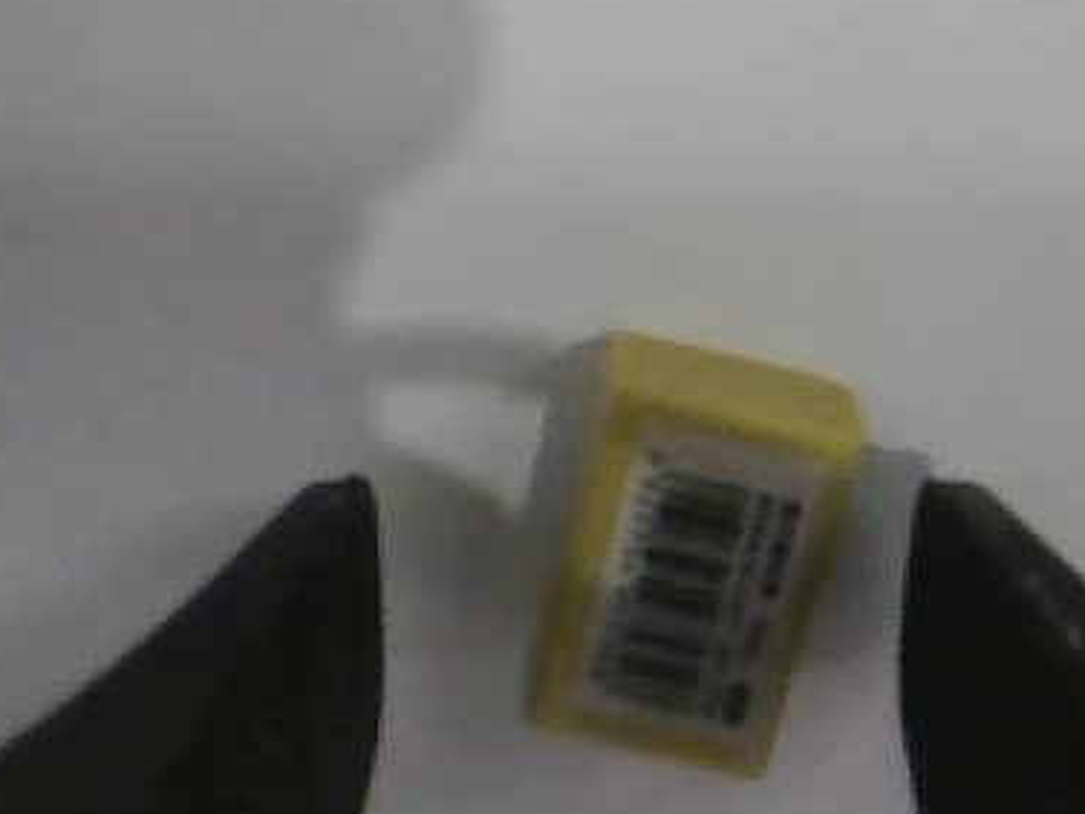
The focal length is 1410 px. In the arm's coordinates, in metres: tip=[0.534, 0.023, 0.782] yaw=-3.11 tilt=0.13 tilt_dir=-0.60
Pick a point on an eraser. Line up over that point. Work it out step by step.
Eraser: at (696, 549)
Where the gripper would land: (634, 578)
Offset right in the picture ≈ 0.005 m
Offset up in the picture ≈ 0.007 m
Picture right, in the arm's axes = (cos(yaw), sin(yaw)) = (cos(-3.11), sin(-3.11)) = (-1.000, -0.032)
Picture up, in the arm's axes = (-sin(yaw), cos(yaw)) = (0.032, -1.000)
Move = offset right * picture right + offset up * picture up = 0.005 * (-1.000, -0.032) + 0.007 * (0.032, -1.000) = (-0.005, -0.007) m
Target = tip + move = (0.534, 0.023) + (-0.005, -0.007) = (0.529, 0.016) m
Distance to move = sqrt((-0.005)^2 + (-0.007)^2) = 0.009 m
Already lined up (within 0.02 m)? 0.009 < 0.02, so yes
